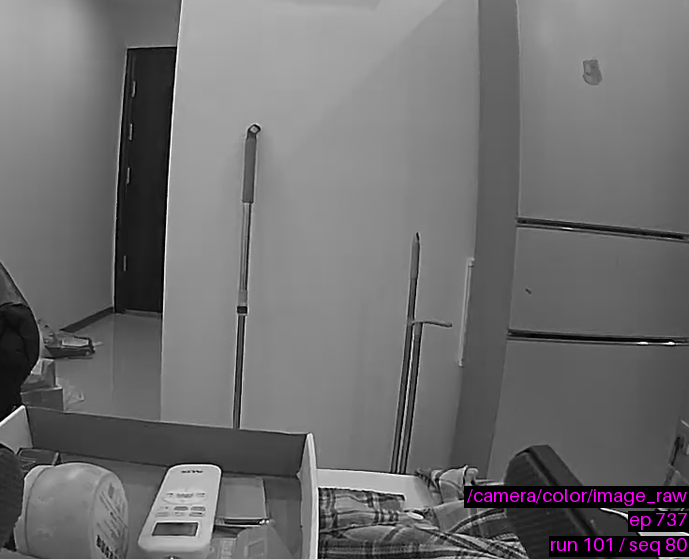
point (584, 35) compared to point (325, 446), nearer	point (584, 35)
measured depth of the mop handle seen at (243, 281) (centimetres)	169
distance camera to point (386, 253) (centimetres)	170
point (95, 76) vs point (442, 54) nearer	point (442, 54)
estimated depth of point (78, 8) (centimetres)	325
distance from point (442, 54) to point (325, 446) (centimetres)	125
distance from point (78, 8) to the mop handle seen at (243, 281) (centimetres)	280
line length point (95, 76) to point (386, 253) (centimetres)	304
